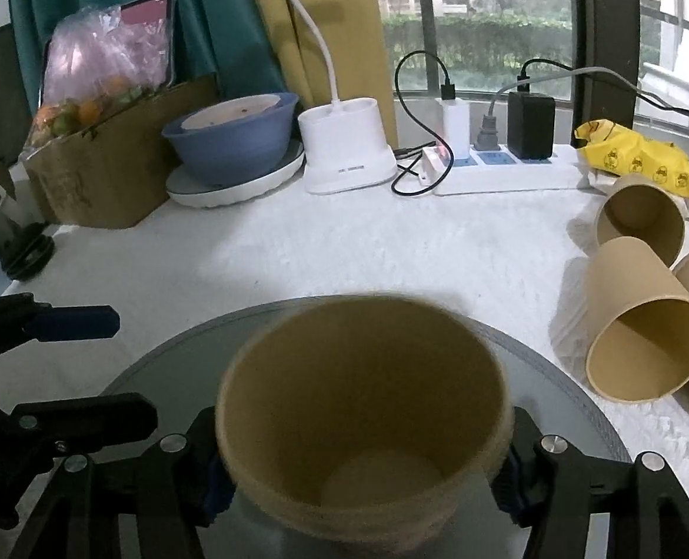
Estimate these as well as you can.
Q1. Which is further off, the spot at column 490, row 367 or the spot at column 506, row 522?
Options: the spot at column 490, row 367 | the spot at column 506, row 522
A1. the spot at column 506, row 522

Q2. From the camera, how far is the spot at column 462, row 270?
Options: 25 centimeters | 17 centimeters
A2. 25 centimeters

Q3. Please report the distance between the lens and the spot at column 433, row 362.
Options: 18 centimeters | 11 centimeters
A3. 11 centimeters

